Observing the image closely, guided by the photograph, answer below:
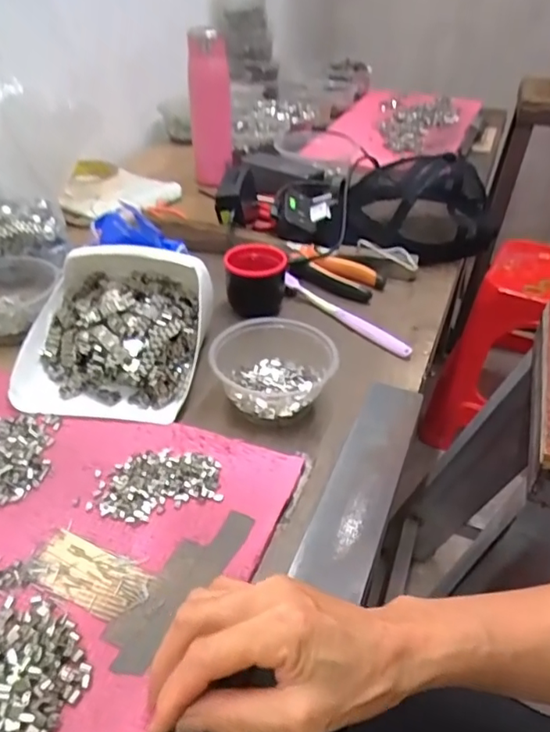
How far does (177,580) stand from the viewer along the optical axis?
0.355m

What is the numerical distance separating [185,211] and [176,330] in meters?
0.463

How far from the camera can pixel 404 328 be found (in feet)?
1.983

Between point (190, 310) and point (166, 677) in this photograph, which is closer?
point (166, 677)

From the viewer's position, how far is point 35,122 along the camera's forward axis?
638 mm

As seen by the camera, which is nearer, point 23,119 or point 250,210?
point 23,119

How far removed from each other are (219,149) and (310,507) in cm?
74.4

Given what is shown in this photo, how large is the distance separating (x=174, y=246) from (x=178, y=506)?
1.053ft

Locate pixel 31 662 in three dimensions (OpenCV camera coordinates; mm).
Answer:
(-132, 161, 307)

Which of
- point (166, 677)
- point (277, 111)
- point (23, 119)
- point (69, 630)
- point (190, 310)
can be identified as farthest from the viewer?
point (277, 111)

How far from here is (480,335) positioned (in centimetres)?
126.3

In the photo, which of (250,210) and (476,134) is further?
(476,134)

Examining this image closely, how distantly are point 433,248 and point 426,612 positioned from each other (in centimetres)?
49.3

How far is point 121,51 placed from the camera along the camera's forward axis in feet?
3.827

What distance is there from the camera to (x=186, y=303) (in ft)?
1.786

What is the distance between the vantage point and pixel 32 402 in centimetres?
47.6

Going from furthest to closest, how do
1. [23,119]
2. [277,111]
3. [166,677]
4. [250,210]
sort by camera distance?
[277,111] → [250,210] → [23,119] → [166,677]

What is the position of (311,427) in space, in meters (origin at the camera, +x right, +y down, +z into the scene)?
(0.031, 0.052, 0.477)

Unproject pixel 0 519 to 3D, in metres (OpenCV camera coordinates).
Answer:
(-0.189, 0.105, 0.389)

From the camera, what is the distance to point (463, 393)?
4.371 ft

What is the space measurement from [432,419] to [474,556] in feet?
2.664

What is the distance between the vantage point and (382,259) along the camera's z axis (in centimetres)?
66.9

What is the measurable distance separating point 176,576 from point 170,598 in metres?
0.016
